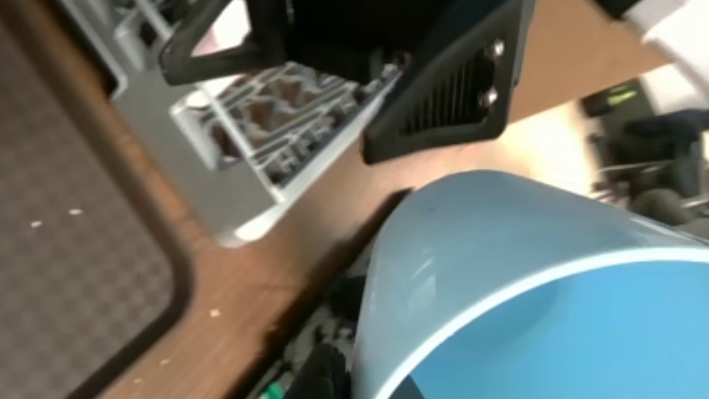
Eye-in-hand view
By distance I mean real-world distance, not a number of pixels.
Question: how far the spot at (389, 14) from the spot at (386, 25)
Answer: Roughly 0.3 inches

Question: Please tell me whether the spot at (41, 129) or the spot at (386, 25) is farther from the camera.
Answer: The spot at (41, 129)

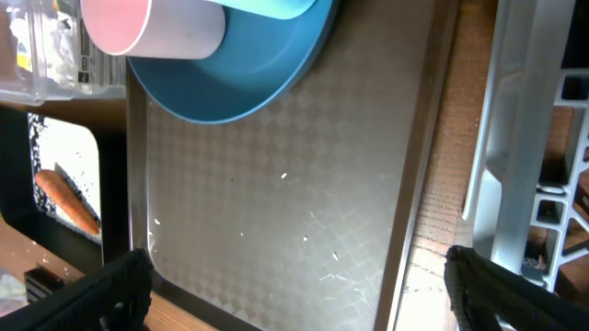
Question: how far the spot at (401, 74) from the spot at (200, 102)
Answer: Roughly 6.2 inches

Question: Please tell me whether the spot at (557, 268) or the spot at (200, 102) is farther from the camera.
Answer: The spot at (200, 102)

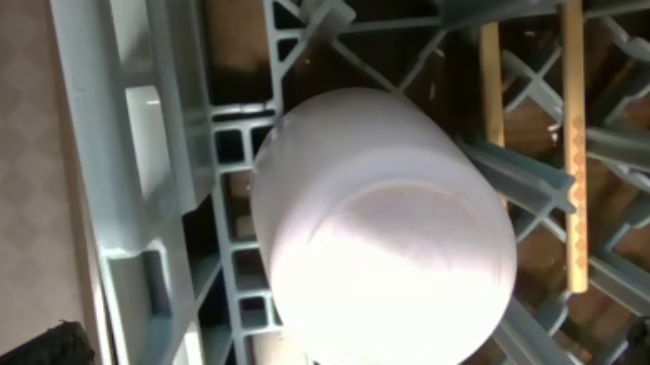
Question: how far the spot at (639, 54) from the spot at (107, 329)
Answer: Roughly 9.5 inches

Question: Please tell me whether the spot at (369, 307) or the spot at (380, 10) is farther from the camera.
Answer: The spot at (380, 10)

